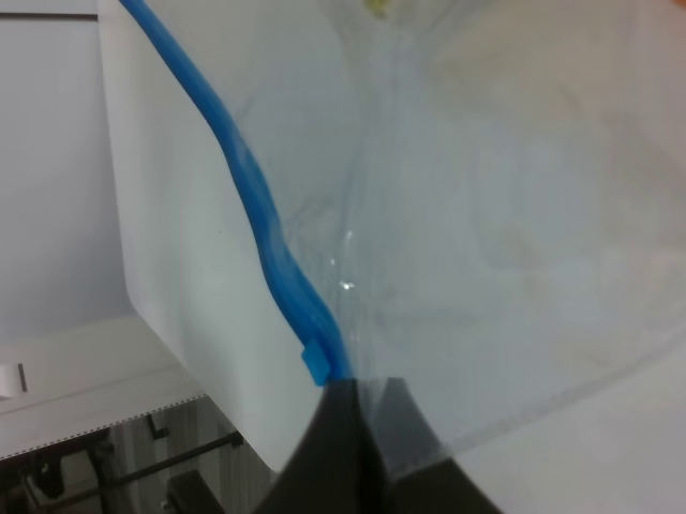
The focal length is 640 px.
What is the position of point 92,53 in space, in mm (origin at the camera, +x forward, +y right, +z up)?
(680, -258, 217)

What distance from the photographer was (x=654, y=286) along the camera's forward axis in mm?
218

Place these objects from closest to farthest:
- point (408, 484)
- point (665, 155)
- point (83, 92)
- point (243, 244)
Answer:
1. point (408, 484)
2. point (665, 155)
3. point (243, 244)
4. point (83, 92)

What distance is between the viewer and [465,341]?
0.30m

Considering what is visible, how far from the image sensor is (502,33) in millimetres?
240

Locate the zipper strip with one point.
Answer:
[273, 246]

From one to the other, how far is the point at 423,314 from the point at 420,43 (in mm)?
125

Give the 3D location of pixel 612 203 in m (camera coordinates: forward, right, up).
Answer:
(0.223, 0.093, 0.020)

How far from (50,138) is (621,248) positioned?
648 mm

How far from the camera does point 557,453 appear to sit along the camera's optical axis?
26.8 cm

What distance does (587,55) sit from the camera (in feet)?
0.70

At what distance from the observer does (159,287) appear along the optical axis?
709 millimetres

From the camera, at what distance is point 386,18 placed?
0.30 metres

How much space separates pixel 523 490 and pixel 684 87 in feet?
0.60

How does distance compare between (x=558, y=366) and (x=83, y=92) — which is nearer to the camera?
(x=558, y=366)

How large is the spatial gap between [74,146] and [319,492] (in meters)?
0.73

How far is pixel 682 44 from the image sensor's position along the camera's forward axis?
18.9 centimetres

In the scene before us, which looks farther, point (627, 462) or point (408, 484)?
point (627, 462)
